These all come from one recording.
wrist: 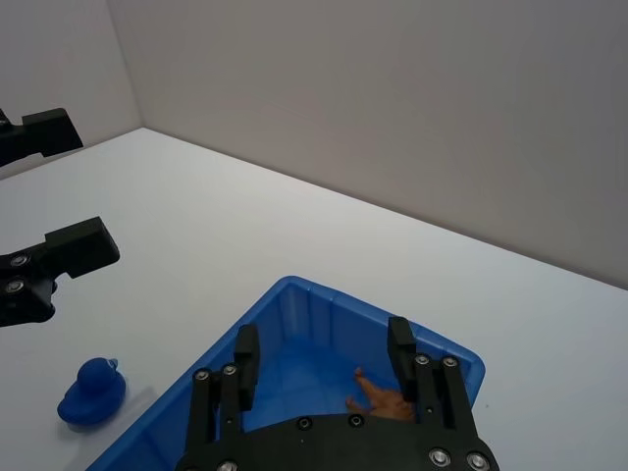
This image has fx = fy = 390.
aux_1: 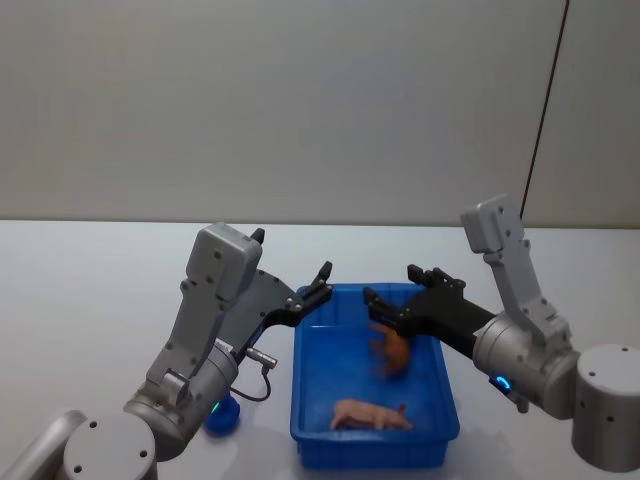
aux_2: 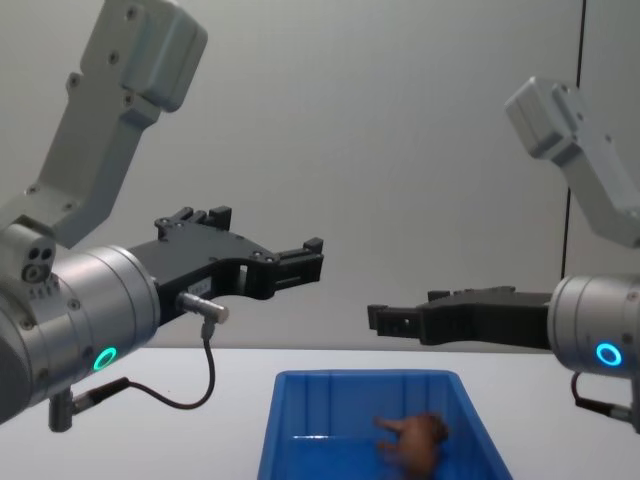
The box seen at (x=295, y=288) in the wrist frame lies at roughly 0.34 m from the camera.
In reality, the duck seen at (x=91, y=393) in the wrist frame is 0.04 m wide.
